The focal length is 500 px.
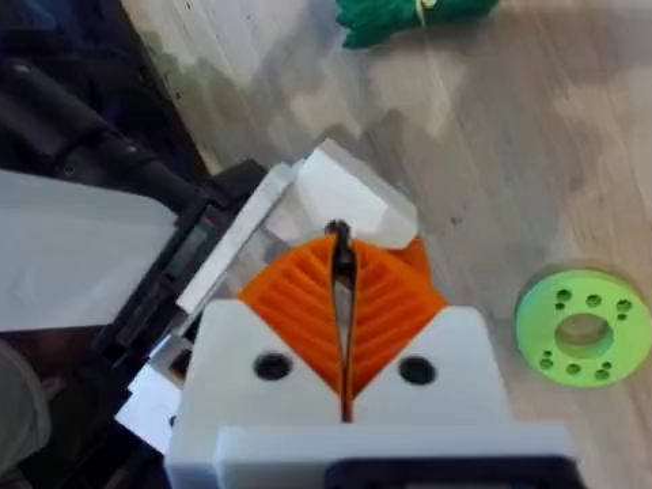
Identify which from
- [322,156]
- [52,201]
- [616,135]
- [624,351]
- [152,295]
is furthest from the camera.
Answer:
[624,351]

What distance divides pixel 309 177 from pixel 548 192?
22.4 cm

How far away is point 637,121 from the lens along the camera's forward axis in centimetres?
31.9

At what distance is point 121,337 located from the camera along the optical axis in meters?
0.22

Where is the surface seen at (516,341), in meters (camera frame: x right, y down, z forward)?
(0.150, 0.077, 0.391)

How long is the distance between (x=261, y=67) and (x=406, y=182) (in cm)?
14.0

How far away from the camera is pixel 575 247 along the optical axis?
356 millimetres

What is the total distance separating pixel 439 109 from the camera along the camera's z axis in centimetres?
34.9

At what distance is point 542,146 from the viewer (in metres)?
0.34

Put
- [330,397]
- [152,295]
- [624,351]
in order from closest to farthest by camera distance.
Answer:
[330,397], [152,295], [624,351]

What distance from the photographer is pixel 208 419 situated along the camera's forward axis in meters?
0.11

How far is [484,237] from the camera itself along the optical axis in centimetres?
37.1

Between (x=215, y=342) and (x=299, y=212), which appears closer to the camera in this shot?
(x=215, y=342)

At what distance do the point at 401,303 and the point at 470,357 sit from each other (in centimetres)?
2.8

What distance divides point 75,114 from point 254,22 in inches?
7.57

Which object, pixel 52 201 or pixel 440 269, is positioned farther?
pixel 440 269

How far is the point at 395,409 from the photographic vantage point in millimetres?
107

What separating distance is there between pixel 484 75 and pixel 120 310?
0.27 metres

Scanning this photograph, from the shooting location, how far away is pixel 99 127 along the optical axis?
21.8 centimetres

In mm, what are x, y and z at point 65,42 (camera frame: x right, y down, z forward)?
(-159, -123, 303)

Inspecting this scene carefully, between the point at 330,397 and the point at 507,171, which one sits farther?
the point at 507,171

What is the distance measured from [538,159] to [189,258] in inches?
10.06

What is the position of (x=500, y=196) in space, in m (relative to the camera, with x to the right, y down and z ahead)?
(0.126, -0.035, 0.358)
